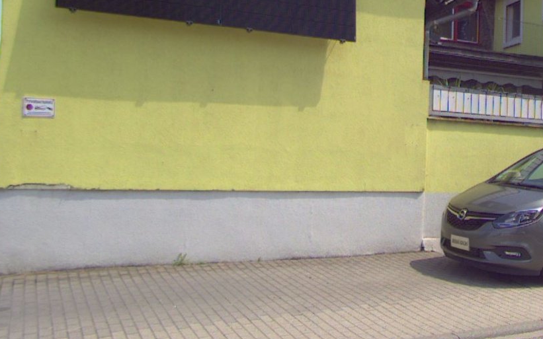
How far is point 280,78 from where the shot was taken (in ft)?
27.7

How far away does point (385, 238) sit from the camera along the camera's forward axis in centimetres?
887

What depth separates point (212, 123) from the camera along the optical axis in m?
8.20

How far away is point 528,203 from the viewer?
6919mm

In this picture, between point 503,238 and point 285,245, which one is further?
point 285,245

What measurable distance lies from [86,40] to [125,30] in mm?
431

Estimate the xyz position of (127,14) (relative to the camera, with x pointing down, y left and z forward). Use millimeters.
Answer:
(-1721, 1608, 7955)

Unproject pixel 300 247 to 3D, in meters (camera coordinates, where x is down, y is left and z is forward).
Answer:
(0.97, -0.40, 8.58)

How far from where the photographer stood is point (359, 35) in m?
8.63

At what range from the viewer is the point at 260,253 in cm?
846

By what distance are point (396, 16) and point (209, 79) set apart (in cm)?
267

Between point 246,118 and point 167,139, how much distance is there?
97 centimetres

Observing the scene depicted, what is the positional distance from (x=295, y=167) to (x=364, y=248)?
57.4 inches

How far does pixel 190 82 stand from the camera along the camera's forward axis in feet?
26.8

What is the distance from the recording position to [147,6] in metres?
7.88

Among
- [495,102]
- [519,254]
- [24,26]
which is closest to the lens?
[519,254]

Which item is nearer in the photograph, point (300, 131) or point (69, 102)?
point (69, 102)

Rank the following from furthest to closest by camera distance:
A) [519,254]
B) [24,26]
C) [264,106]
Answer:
[264,106] → [24,26] → [519,254]

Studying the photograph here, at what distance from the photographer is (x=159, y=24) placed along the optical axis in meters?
8.05

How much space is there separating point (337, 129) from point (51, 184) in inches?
133

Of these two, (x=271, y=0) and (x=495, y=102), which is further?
(x=495, y=102)

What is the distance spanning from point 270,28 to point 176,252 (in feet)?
9.43

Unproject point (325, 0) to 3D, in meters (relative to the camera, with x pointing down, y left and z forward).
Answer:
(-2.09, -0.69, 8.40)
